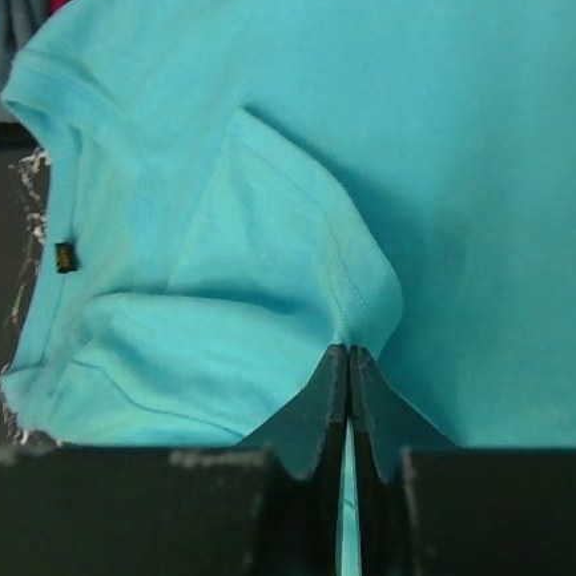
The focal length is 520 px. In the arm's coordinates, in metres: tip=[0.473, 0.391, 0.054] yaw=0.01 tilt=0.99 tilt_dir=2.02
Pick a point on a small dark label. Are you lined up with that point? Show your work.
Small dark label: at (65, 256)
Where the gripper would land, going straight down: (401, 347)
Error right in the image ≈ -0.194 m
Error up in the image ≈ 0.037 m
Image right, in the arm's axes = (cos(yaw), sin(yaw)) = (cos(0.01), sin(0.01)) = (1.000, 0.010)
Image up, in the arm's axes = (-sin(yaw), cos(yaw)) = (-0.010, 1.000)
Move = error right × image right + error up × image up = -0.194 × (1.000, 0.010) + 0.037 × (-0.010, 1.000) = (-0.194, 0.035) m
Goal = tip + move = (0.473, 0.391) + (-0.194, 0.035) = (0.279, 0.426) m
Length of the move = √((-0.194)² + 0.035²) = 0.197 m
Lined up (within 0.02 m)? 0.197 ≥ 0.02, so no
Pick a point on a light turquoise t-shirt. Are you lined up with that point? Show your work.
Light turquoise t-shirt: at (544, 139)
Where the gripper would land, going straight down: (401, 347)
Error right in the image ≈ 0.048 m
Error up in the image ≈ 0.063 m
Image right, in the arm's axes = (cos(yaw), sin(yaw)) = (cos(0.01), sin(0.01)) = (1.000, 0.010)
Image up, in the arm's axes = (-sin(yaw), cos(yaw)) = (-0.010, 1.000)
Move = error right × image right + error up × image up = 0.048 × (1.000, 0.010) + 0.063 × (-0.010, 1.000) = (0.047, 0.063) m
Goal = tip + move = (0.473, 0.391) + (0.047, 0.063) = (0.520, 0.454) m
Length of the move = √(0.047² + 0.063²) = 0.079 m
Lined up (within 0.02 m)? 0.079 ≥ 0.02, so no
